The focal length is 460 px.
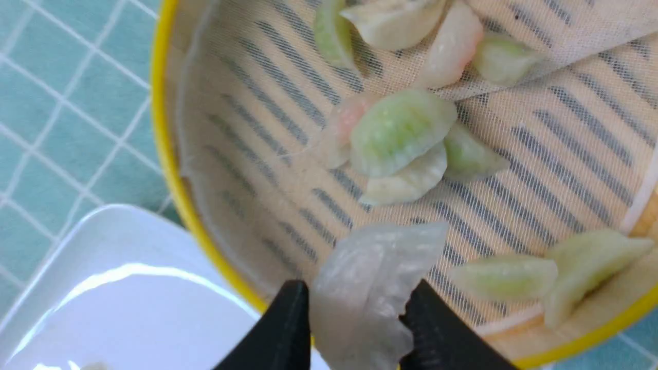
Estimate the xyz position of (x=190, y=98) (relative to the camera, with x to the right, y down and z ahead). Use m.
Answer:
(-0.071, -0.047, 0.238)

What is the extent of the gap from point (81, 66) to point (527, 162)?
0.272m

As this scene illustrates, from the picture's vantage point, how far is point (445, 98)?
239 mm

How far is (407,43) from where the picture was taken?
9.17 inches

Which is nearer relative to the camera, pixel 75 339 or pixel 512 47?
pixel 512 47

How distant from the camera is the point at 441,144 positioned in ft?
0.758

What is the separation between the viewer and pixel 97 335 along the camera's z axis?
0.959 ft

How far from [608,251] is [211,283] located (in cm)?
21.6

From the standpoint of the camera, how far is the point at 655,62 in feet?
0.734

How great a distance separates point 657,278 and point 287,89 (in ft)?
0.654

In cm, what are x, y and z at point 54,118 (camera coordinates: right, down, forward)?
(-17.5, -4.5, 29.8)

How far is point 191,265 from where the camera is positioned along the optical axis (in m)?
0.287

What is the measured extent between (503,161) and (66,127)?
26.4cm

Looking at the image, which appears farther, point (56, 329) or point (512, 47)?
point (56, 329)

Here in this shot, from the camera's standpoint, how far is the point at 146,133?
0.292 metres

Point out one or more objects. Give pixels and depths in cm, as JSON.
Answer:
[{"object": "slatted floor", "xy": [267, 170], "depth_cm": 25.9}]

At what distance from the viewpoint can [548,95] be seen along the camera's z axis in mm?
237
